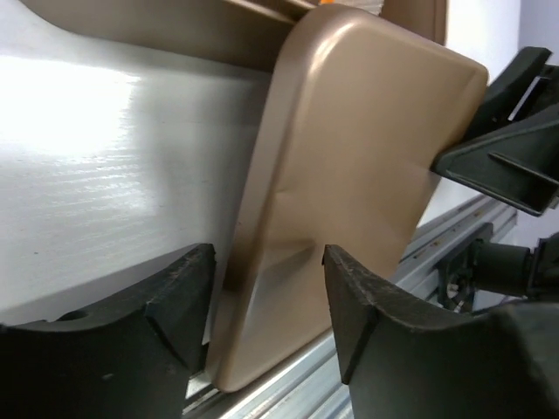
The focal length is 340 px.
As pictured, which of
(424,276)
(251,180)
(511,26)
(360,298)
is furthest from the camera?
(511,26)

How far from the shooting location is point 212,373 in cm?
15.9

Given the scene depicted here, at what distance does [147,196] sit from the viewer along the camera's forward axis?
0.128 metres

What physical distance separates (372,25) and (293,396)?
195 mm

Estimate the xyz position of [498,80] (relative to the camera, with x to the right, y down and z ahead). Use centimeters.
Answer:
(16.5, -10.2, 25.8)

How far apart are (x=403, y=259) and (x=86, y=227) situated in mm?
266

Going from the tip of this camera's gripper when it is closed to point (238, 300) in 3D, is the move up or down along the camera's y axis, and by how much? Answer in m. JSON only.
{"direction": "down", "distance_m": 0.018}

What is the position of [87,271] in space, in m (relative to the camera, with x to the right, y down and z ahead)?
(-0.066, 0.019, 0.115)

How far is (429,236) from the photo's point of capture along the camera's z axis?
0.352 meters

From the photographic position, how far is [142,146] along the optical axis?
0.125 m

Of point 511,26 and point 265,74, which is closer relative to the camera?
point 265,74

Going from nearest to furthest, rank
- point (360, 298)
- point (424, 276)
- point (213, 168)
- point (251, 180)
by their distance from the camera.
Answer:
1. point (360, 298)
2. point (251, 180)
3. point (213, 168)
4. point (424, 276)

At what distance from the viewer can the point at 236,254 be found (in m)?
0.131

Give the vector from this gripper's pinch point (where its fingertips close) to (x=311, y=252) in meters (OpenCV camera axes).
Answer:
(0.019, 0.001, 0.005)

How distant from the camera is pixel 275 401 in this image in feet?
0.630

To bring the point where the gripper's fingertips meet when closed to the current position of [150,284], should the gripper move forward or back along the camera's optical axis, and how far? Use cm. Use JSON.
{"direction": "back", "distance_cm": 5.2}

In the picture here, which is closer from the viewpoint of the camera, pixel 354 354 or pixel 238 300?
pixel 354 354

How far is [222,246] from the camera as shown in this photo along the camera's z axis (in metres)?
0.157

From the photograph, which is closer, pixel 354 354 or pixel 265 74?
pixel 354 354

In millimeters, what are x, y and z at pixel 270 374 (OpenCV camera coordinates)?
(-7, 90, 190)

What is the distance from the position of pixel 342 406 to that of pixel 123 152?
0.232 meters

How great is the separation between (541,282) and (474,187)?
0.222 metres

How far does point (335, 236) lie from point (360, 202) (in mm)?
20

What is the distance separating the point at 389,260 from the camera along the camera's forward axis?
0.244 m

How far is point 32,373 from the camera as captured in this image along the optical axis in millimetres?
46

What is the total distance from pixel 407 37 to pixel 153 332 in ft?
0.424

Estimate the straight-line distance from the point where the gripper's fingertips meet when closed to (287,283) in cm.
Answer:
1.7
